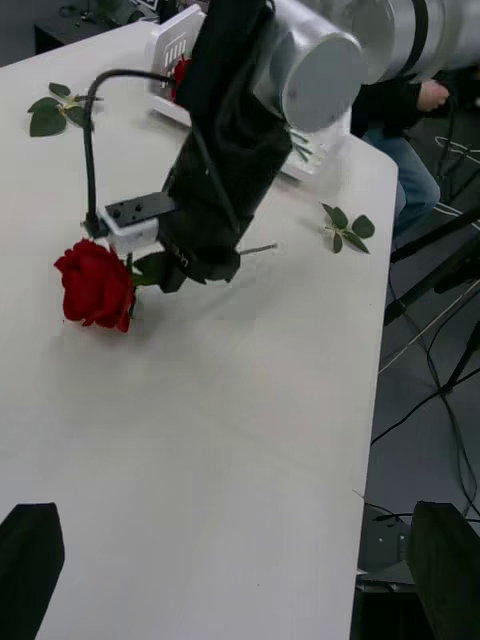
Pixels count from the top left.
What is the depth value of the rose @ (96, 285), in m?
0.359 m
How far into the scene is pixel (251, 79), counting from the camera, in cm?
28.0 cm
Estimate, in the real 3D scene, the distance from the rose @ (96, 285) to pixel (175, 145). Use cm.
41.8 cm
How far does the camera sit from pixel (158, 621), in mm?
294 mm
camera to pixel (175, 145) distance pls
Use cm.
67.7 cm
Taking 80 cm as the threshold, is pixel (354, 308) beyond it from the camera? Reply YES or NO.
NO
